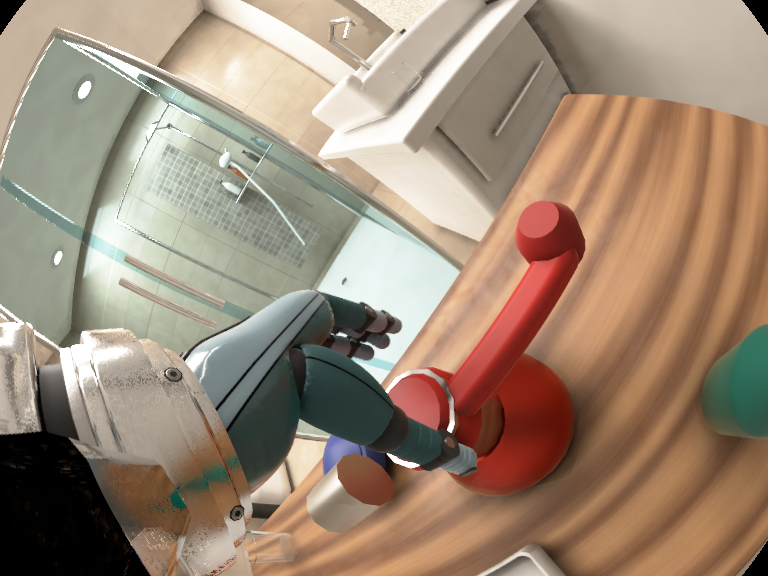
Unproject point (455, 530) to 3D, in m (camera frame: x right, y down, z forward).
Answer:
(0.068, 0.231, 0.186)

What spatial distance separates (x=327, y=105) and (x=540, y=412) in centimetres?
99.5

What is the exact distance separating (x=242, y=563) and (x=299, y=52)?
4.259 metres

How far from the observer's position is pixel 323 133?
88.50 inches

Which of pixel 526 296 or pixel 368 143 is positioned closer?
pixel 526 296

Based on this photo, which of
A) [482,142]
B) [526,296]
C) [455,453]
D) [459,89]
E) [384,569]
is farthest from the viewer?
[482,142]

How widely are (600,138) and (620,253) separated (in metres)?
0.161

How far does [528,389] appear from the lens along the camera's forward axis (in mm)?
161

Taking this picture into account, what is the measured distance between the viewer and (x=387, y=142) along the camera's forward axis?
1.932 ft

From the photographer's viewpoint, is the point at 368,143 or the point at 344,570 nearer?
the point at 344,570

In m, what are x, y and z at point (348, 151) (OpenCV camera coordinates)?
(-0.123, -0.471, 0.872)

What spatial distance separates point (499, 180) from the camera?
2.549 ft

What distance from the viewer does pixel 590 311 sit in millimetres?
192

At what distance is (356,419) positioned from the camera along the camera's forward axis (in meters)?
0.077

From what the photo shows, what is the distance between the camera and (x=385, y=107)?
2.087 ft

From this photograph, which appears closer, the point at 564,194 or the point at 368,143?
the point at 564,194

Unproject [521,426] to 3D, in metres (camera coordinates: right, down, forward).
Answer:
(0.087, 0.088, 0.146)

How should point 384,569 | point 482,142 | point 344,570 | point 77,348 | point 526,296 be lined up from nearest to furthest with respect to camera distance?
1. point 77,348
2. point 526,296
3. point 384,569
4. point 344,570
5. point 482,142

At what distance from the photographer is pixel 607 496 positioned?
0.114 metres

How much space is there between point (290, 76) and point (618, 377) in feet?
9.221

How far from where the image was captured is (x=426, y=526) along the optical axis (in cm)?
20.9

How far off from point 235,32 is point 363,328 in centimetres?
295.4

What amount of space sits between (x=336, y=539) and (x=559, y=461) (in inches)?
12.88
